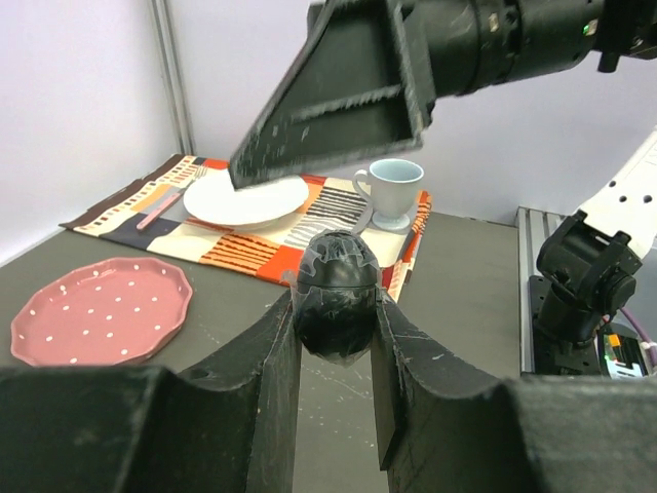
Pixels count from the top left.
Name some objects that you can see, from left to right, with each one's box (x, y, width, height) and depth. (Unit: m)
- pink polka dot plate: [11, 257, 182, 109], 0.493 m
- striped placemat: [62, 155, 369, 145], 0.614 m
- fork with pink handle: [137, 165, 70, 66], 0.829 m

